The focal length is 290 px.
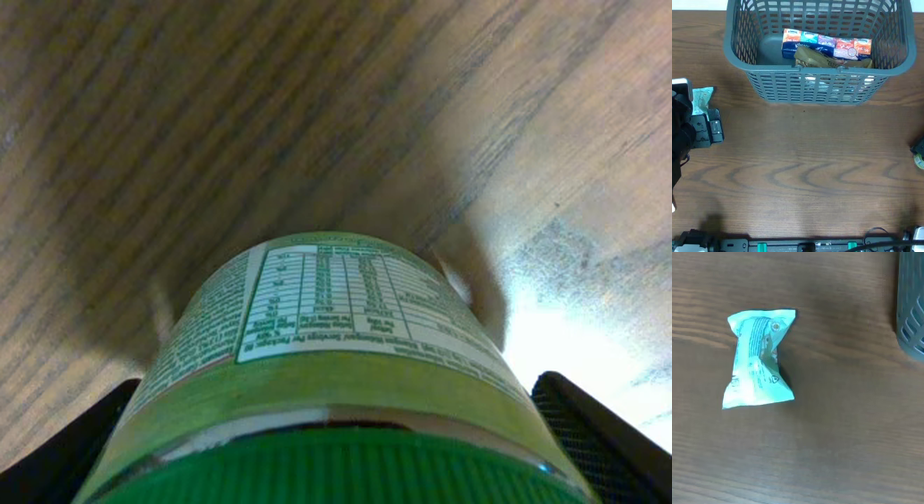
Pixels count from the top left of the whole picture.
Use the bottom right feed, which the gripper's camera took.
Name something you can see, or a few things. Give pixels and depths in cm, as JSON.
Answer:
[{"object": "teal packet", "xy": [758, 359], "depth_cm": 31.7}]

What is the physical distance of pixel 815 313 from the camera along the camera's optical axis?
392 millimetres

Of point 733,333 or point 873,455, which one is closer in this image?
point 873,455

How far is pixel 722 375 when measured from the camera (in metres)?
0.367

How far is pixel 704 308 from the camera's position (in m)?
0.392

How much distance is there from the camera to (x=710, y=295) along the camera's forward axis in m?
0.398

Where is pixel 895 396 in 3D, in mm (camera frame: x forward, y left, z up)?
(361, -124, -23)

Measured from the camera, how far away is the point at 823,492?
13.01 inches

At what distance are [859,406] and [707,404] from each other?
0.609 feet

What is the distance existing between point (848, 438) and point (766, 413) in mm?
104

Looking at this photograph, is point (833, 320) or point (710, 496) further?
point (833, 320)

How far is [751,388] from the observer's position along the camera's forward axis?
324mm

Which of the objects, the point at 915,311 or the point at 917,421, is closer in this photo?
the point at 915,311

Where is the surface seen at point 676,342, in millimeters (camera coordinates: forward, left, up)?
(378, 156, 45)

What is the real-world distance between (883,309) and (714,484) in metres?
0.309

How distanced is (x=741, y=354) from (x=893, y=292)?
0.231 m

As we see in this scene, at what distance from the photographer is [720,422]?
1.153ft

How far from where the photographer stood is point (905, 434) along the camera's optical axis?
0.348 meters
